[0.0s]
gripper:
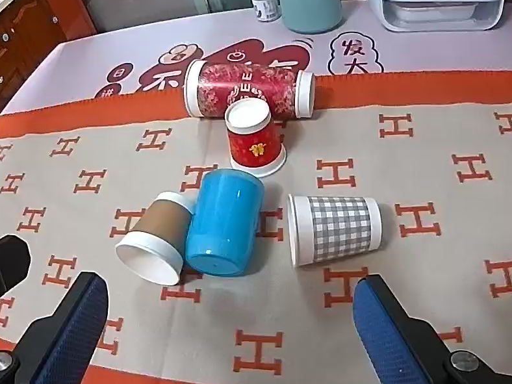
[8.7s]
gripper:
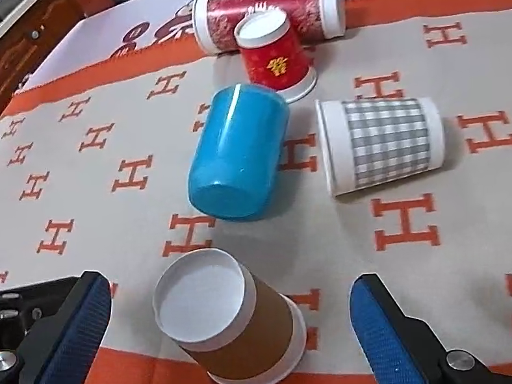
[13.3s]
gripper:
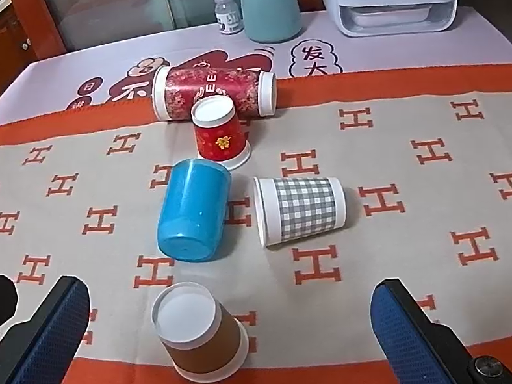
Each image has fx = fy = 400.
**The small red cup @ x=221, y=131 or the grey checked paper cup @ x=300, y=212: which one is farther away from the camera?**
the small red cup

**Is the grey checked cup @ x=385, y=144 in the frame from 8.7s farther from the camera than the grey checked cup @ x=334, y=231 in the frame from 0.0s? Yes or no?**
no

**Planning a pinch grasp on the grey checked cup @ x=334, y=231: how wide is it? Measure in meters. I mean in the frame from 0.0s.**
0.066 meters

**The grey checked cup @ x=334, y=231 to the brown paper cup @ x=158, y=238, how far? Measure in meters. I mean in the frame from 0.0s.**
0.188 meters

